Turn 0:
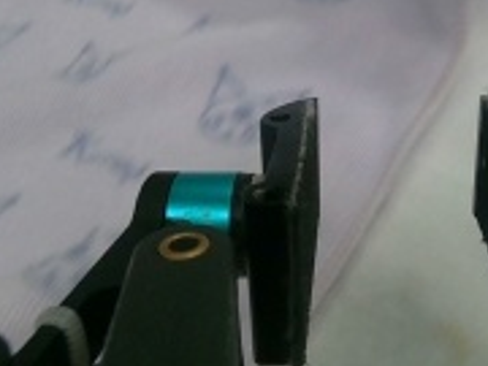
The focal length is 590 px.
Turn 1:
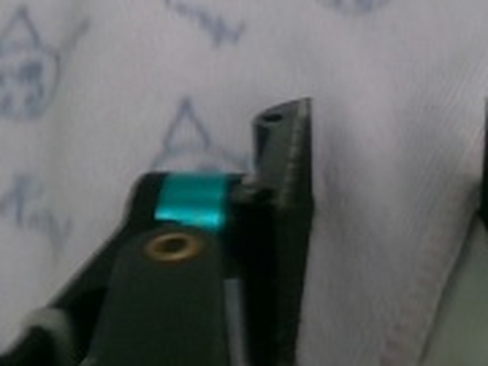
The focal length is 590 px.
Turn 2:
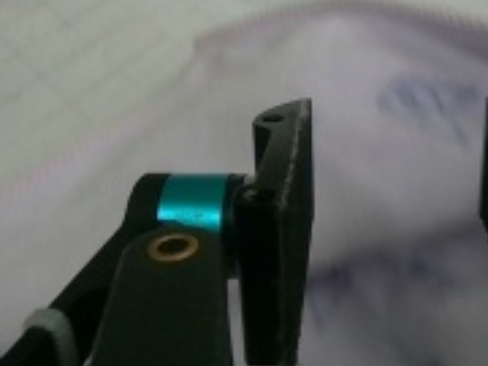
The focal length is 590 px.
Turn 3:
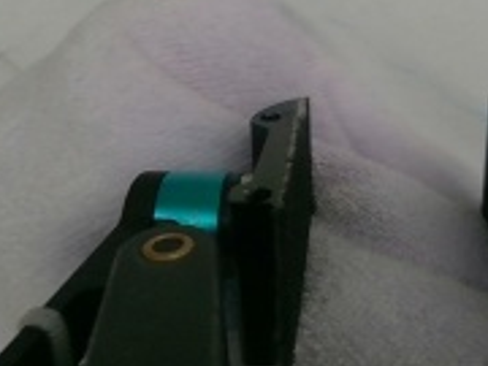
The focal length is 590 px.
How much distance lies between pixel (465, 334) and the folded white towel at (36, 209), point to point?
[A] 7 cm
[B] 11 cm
A
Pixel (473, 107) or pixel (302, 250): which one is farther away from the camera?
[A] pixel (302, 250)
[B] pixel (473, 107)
B
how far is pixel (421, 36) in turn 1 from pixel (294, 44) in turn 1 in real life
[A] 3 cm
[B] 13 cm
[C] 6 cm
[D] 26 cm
A
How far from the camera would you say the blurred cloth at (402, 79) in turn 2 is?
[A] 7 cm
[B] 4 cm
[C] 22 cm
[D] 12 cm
C
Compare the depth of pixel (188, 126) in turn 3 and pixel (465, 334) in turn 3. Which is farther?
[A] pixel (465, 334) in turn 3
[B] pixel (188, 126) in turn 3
B
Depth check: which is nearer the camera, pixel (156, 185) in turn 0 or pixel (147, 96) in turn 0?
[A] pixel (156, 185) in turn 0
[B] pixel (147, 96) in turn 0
A
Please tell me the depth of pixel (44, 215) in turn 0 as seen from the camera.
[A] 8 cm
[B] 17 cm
B
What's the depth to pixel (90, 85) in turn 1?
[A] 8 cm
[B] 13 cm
B
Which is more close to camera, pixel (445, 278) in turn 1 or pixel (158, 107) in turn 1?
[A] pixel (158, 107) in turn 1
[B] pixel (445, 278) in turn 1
B
